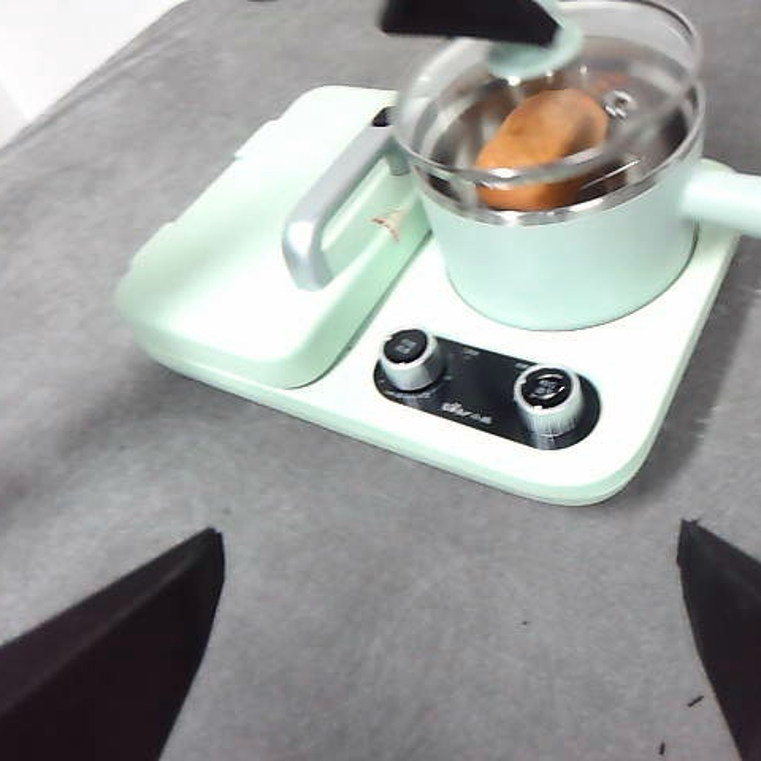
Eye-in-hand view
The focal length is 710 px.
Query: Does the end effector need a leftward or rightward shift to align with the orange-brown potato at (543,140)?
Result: I'm going with right.
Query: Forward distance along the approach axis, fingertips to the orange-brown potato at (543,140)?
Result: The orange-brown potato at (543,140) is 11.4 in ahead.
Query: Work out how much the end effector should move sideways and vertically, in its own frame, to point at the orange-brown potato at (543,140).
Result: Shift 1.9 in to the right and 2.1 in up.
